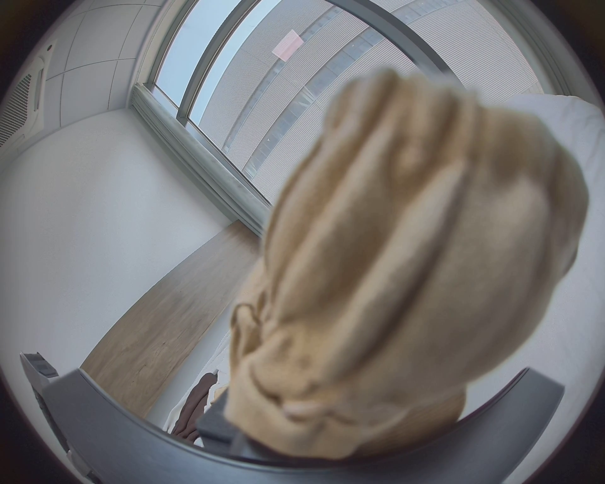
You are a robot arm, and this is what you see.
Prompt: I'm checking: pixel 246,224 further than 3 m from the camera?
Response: no

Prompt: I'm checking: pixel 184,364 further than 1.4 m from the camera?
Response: no

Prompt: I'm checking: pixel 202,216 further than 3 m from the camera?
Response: no

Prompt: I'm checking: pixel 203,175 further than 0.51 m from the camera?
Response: yes

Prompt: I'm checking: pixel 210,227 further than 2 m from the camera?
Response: no

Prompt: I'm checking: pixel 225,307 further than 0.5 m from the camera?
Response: yes

